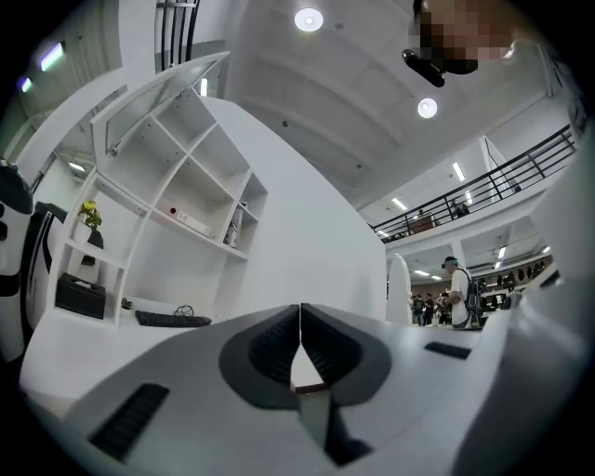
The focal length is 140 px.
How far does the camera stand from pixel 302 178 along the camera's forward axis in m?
1.75

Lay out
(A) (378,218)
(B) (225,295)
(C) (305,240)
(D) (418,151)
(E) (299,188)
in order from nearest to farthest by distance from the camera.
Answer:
(B) (225,295) → (C) (305,240) → (E) (299,188) → (D) (418,151) → (A) (378,218)

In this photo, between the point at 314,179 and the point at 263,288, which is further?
the point at 314,179

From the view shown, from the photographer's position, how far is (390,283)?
1.36 meters

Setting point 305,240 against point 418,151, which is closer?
point 305,240

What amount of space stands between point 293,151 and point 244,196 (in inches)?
48.63

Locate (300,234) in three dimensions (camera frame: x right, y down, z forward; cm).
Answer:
(1.7, -4.8, 136.9)

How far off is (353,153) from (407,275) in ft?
16.66

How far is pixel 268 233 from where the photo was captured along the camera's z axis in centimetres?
116.8

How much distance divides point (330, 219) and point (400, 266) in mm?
936

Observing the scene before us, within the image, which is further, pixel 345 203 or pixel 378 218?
pixel 378 218

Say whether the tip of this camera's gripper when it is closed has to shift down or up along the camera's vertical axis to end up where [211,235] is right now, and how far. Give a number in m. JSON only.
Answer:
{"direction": "up", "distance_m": 0.078}

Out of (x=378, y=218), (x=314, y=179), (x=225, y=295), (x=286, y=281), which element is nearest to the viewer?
(x=225, y=295)

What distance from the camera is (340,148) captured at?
14.630 feet

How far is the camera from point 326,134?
4063 mm

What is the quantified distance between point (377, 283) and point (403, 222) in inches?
138.19

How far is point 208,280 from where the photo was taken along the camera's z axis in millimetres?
962

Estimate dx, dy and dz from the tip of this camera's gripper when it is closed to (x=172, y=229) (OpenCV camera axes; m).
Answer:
(-0.677, -0.109, 0.484)

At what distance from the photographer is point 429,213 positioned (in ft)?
11.37

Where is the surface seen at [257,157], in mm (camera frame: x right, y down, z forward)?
(-503, -986, 1507)

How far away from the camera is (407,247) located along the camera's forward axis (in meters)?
3.77

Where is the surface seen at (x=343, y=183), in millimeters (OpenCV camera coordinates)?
(1988, -2514, 5886)

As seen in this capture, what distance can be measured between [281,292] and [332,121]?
5.06 metres

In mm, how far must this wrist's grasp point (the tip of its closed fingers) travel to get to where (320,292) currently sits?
1286

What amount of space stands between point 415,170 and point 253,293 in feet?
19.57

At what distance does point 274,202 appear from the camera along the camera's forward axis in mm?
1331

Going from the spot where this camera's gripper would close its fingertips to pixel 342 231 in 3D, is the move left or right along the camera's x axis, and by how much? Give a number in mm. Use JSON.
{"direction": "right", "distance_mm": 546}
